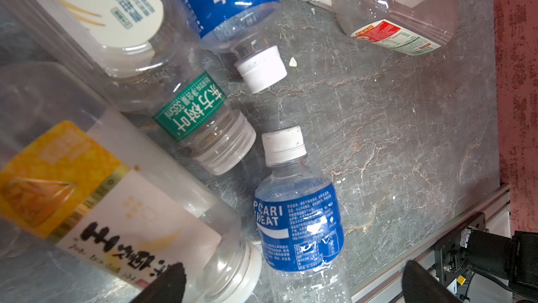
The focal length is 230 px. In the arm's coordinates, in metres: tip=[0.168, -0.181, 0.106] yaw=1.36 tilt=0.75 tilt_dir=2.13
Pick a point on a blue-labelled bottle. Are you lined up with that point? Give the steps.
Blue-labelled bottle: pixel (297, 210)
Where the gripper would land if lowered vertically: (244, 238)
Offset right in the image ≈ 0.032 m
Offset up in the image ≈ 0.013 m
Image right, in the arm's axes = (cos(yaw), sin(yaw)) = (cos(1.36), sin(1.36)) = (0.209, 0.978)
Image up, in the arm's axes = (-sin(yaw), cos(yaw)) = (-0.978, 0.209)
Move = offset right * image right + offset up * image up = 0.032 * (0.209, 0.978) + 0.013 * (-0.978, 0.209) = (-0.006, 0.034) m
Goal = tip + move = (0.168, -0.181) + (-0.006, 0.034) = (0.162, -0.147) m
Length of the move = sqrt((-0.006)^2 + 0.034^2) = 0.035 m
Lined up (within 0.02 m)? 0.035 >= 0.02, so no
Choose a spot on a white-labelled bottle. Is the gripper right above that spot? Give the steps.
White-labelled bottle: pixel (73, 175)
Where the gripper would land if lowered vertically: (244, 238)
Offset right in the image ≈ -0.074 m
Offset up in the image ≈ 0.040 m
Image right, in the arm's axes = (cos(yaw), sin(yaw)) = (cos(1.36), sin(1.36)) = (0.209, 0.978)
Image up, in the arm's axes = (-sin(yaw), cos(yaw)) = (-0.978, 0.209)
Move = offset right * image right + offset up * image up = -0.074 * (0.209, 0.978) + 0.040 * (-0.978, 0.209) = (-0.055, -0.064) m
Goal = tip + move = (0.168, -0.181) + (-0.055, -0.064) = (0.113, -0.245) m
Length of the move = sqrt((-0.055)^2 + (-0.064)^2) = 0.084 m
Lined up (within 0.02 m)? 0.084 >= 0.02, so no
